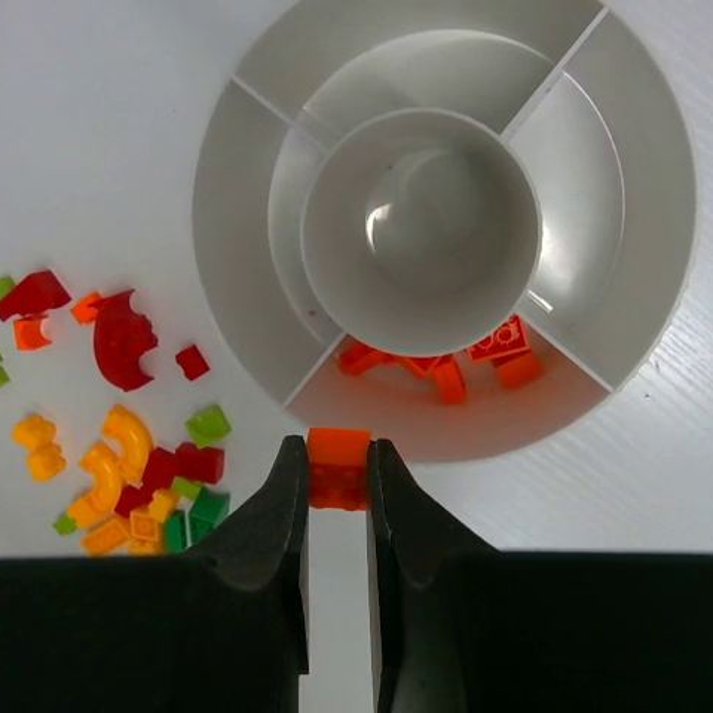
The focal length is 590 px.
When passing the central cup over to the small green brick at x=208, y=427, does the object travel leftward in the photo?
A. yes
B. no
A. yes
Listing them left to right as the camera sees them, which should I name first, the red lego brick at x=198, y=464 or the central cup?
A. the central cup
B. the red lego brick
B. the red lego brick
If I flick the small green brick at x=208, y=427 sideways toward whichever left-or-right border of the image is farthest, does it go left or right?
A. right
B. left
A. right
